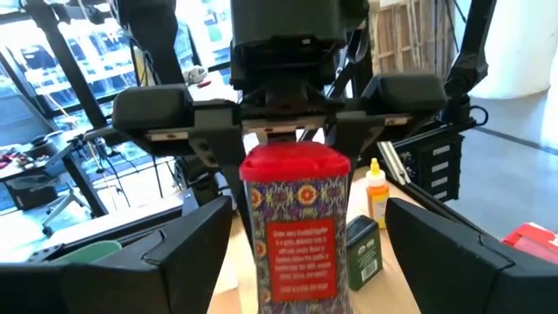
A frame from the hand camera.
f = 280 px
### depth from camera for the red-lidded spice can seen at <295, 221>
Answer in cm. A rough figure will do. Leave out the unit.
12

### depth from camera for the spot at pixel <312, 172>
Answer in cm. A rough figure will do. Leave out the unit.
11

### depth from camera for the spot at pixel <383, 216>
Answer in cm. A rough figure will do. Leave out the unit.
44

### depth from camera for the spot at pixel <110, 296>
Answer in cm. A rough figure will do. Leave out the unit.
4

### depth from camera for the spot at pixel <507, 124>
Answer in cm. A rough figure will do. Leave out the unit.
235

